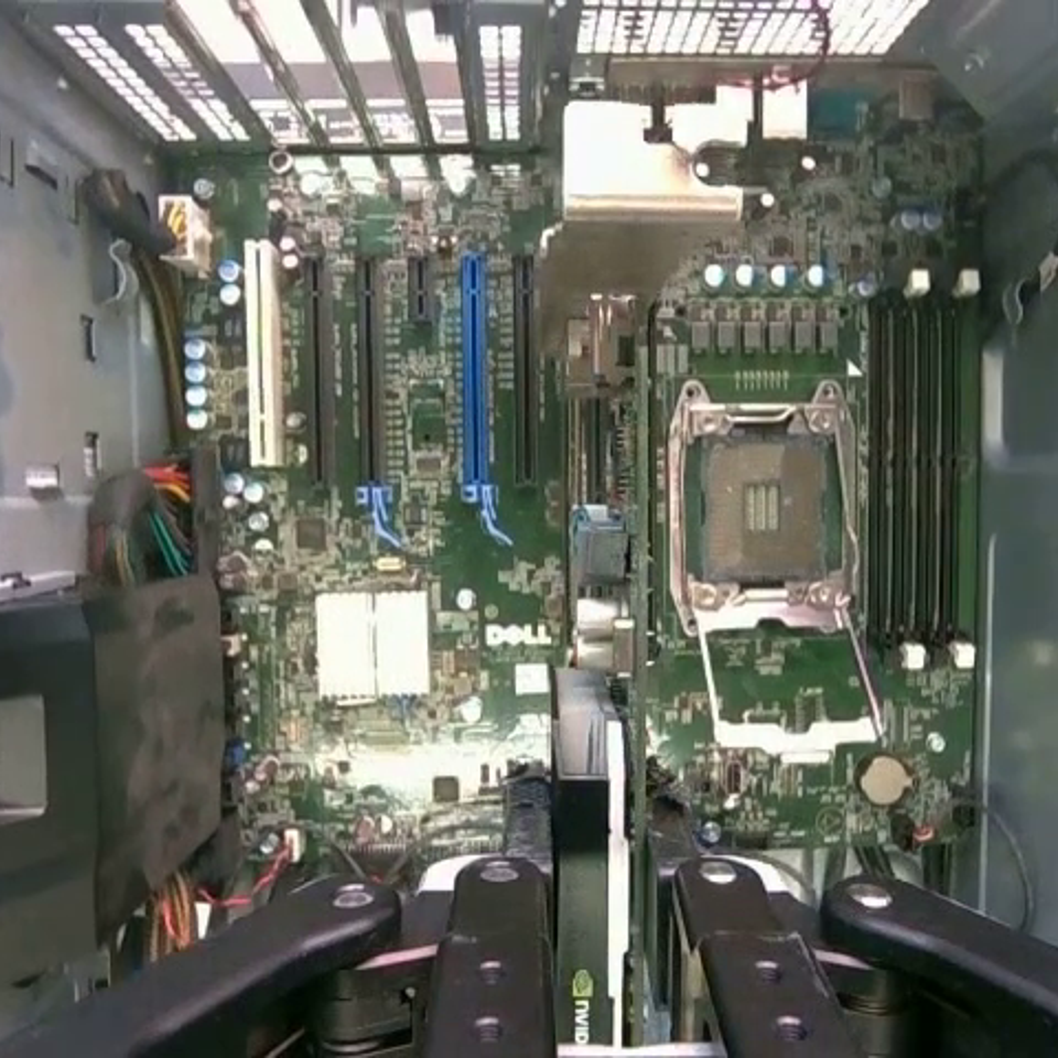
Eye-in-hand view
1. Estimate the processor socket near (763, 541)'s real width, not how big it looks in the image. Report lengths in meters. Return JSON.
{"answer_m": 0.07}
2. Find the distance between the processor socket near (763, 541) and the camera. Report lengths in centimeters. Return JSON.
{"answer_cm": 35}
